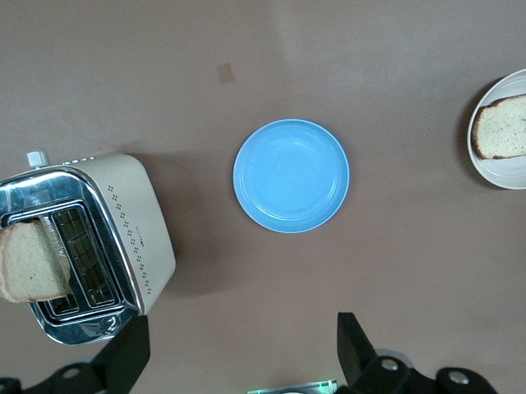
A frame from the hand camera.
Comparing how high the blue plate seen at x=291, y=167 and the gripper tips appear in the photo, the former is higher.
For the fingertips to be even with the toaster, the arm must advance 9 inches.
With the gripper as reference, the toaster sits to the left.
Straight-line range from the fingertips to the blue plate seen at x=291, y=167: 16 inches.
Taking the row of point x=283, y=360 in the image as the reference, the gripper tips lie above it.
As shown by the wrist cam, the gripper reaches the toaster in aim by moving up.
